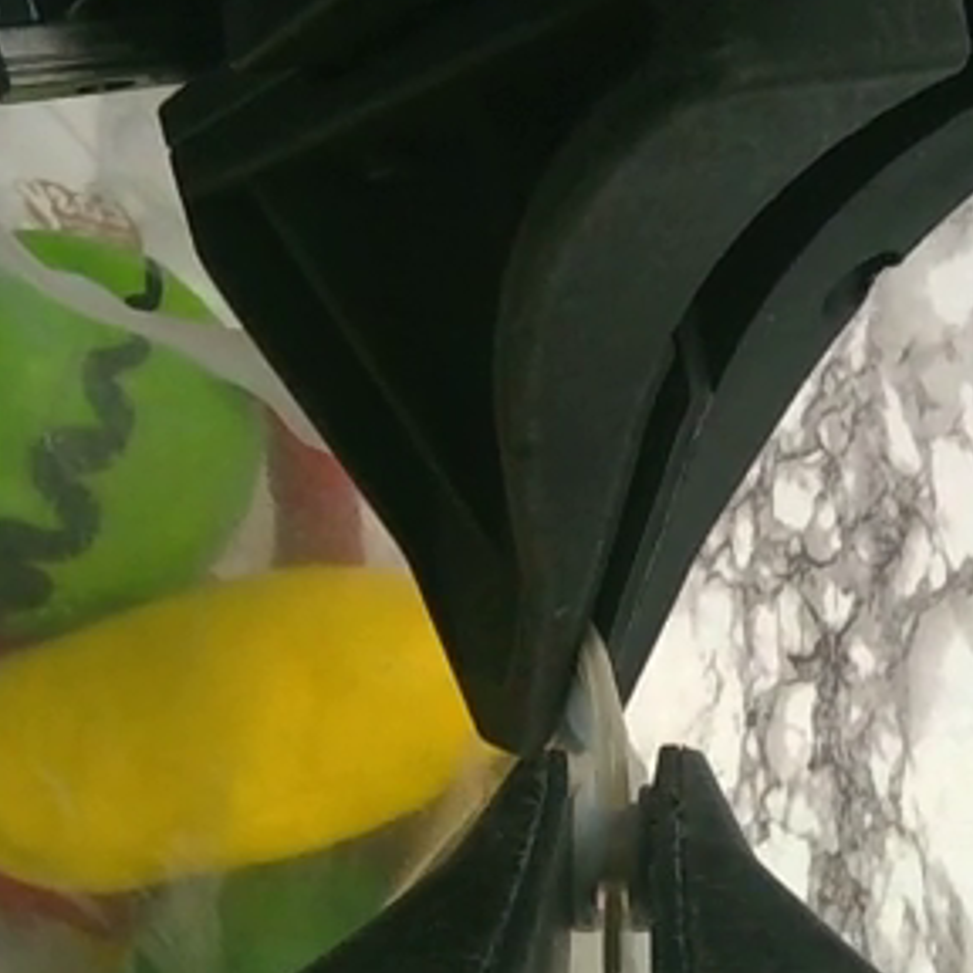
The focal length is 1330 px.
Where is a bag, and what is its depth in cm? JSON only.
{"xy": [180, 744], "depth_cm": 23.9}
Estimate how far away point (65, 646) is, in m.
0.24
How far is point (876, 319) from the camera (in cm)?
57.6
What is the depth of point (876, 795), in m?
0.53
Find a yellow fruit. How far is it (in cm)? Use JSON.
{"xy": [248, 721], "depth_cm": 23.9}
